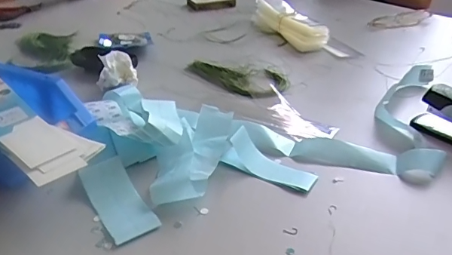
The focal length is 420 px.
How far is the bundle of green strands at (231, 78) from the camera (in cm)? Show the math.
Edge pixels: (187, 69), (286, 75)
Physical span: about 15.9 cm
Span in pixels = sqrt((286 - 187)^2 + (75 - 69)^2) = 99 px
Depth = focal length * physical span / span in pixels = 420 * 15.9 / 99 = 67.5 cm
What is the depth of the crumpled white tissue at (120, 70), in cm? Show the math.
Edge pixels: (96, 81), (138, 81)
Physical span: about 5.9 cm
Span in pixels = 138 - 96 = 42 px
Depth = focal length * physical span / span in pixels = 420 * 5.9 / 42 = 59.0 cm
